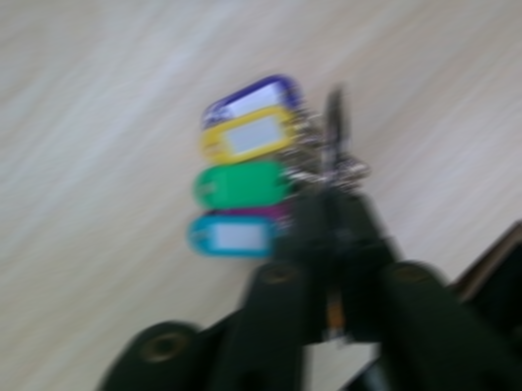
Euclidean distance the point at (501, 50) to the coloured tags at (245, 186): 16.0 cm
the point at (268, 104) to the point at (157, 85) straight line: 5.4 cm
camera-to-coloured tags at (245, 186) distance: 18.0 cm
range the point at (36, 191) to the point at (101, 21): 8.6 cm
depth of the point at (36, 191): 18.0 cm
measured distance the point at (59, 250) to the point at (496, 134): 24.7 cm
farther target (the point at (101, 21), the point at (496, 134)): the point at (496, 134)
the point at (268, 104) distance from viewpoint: 17.6 cm
